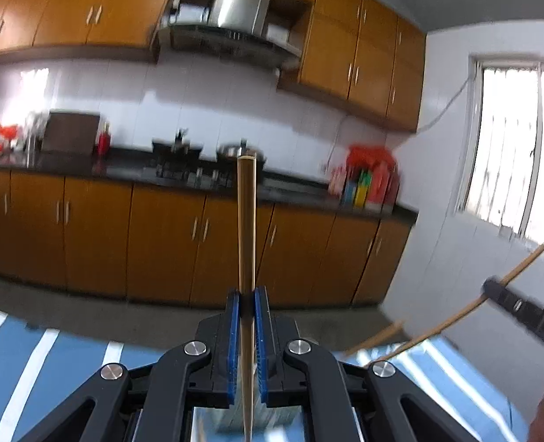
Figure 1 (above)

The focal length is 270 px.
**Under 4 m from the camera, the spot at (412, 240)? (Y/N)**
Y

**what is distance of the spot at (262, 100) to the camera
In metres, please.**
1.85

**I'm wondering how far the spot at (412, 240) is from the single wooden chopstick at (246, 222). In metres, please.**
2.14

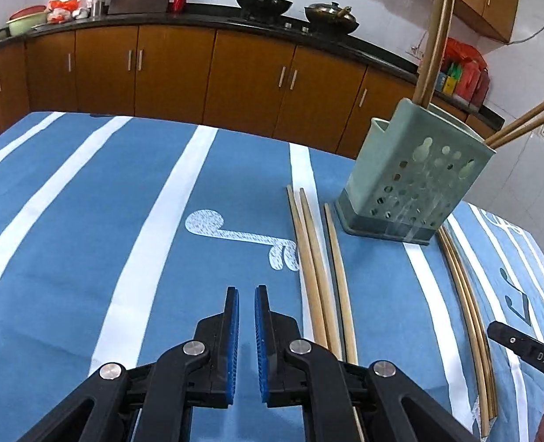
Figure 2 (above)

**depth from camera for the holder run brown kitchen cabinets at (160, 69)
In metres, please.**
1.09

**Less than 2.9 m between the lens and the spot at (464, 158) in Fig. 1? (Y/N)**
Y

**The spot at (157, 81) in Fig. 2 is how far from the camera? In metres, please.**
1.13

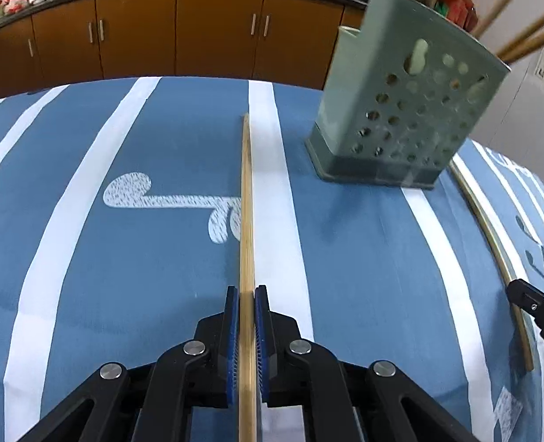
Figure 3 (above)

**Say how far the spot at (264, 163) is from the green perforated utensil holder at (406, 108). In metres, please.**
0.11

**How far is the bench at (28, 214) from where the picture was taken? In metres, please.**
0.13

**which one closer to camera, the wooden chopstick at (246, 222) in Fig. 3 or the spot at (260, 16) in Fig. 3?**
wooden chopstick at (246, 222) in Fig. 3

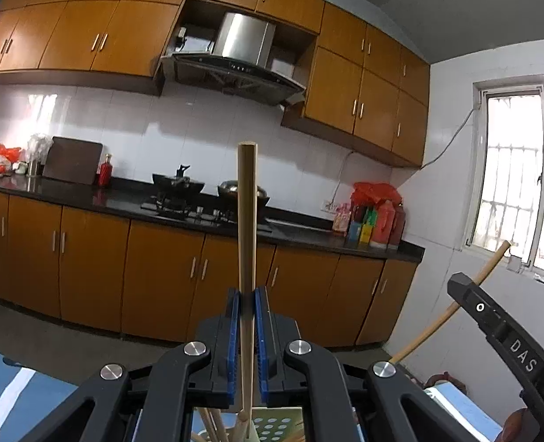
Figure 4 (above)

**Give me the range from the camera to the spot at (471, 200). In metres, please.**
1.53

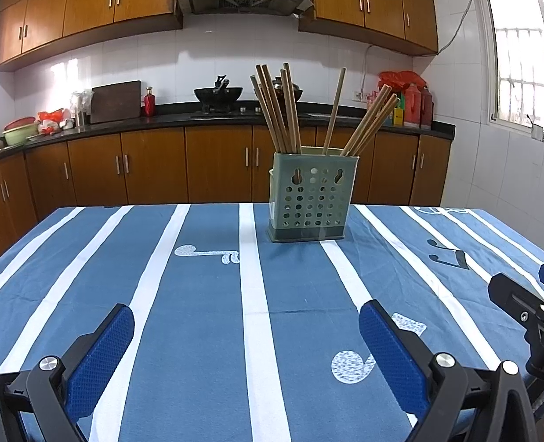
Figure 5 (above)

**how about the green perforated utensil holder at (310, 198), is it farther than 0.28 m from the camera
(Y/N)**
Y

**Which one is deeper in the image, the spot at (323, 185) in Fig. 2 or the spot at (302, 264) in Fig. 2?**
spot at (323, 185) in Fig. 2

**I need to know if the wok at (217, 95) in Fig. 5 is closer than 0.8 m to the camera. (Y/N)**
N

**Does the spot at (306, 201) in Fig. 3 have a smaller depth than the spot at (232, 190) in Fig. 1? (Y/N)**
Y

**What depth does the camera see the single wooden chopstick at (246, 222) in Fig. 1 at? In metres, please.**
0.10

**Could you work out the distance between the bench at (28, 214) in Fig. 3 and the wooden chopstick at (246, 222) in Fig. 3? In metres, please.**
0.15

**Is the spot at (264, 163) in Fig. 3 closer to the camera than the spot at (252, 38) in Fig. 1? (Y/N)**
Y

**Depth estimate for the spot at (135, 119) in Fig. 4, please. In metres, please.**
1.58

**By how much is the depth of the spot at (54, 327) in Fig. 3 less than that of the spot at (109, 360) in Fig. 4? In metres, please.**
0.98

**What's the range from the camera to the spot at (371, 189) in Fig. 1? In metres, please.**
2.00

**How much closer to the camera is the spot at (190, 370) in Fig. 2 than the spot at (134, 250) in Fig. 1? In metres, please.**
1.23

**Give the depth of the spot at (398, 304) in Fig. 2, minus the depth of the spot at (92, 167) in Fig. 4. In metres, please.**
-1.27

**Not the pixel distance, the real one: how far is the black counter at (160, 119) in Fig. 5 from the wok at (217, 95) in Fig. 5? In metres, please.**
0.38

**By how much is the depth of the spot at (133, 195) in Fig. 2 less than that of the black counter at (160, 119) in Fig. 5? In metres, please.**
1.25

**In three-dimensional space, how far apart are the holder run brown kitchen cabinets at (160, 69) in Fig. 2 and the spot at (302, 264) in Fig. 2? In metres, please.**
1.30

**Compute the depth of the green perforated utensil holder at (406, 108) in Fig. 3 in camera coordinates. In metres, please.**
0.16

